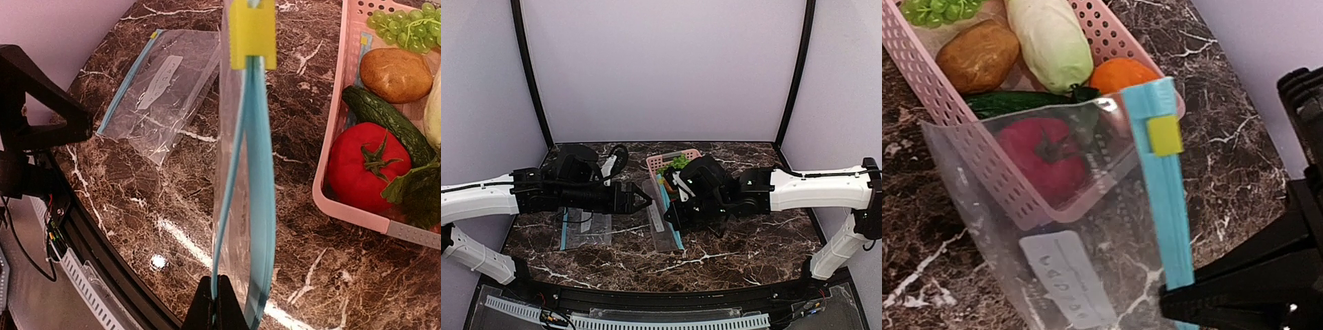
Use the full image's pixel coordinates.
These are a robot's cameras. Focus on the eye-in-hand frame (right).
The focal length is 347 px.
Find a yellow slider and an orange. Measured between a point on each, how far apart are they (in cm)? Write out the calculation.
Yellow slider: at (1165, 136), depth ≈ 11.6 cm
Orange: at (1119, 75), depth ≈ 31.1 cm
Offset across the image ≈ 9.4 cm
Depth offset = 31.1 − 11.6 = 19.5 cm
Distance = √(offset across the image² + depth offset²) = √(9.4² + 19.5²) = 21.6 cm
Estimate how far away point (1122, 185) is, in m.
0.132
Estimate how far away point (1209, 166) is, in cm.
49.5
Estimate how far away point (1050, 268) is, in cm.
16.2
